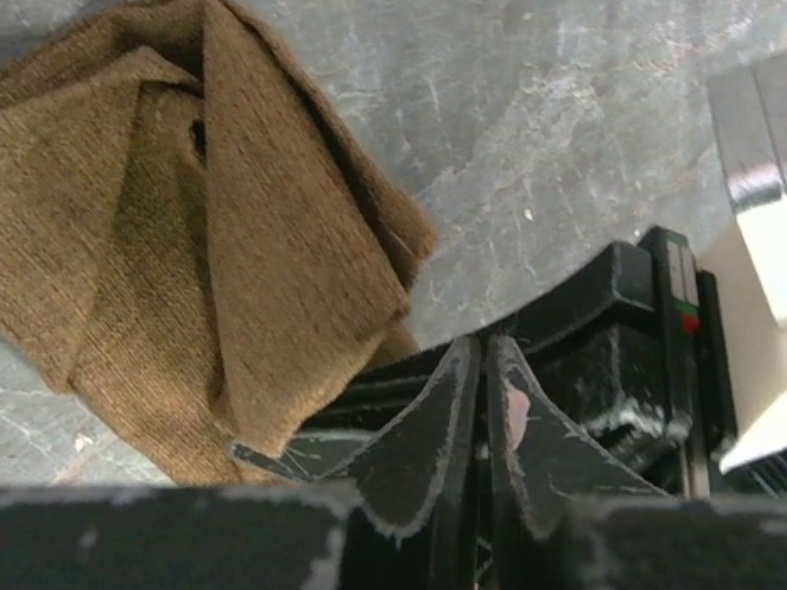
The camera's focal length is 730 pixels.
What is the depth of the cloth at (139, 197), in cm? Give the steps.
Physical size ≈ 10.2 cm
Endpoints: (20, 60), (320, 407)
Size in pixels = √((320 − 20)² + (407 − 60)²) = 459 px
Distance from the camera = focal length × physical size / size in pixels = 730 × 10.2 / 459 = 16.2 cm
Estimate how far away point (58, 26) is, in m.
0.158
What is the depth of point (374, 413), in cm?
18.6
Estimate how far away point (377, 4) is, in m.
0.212
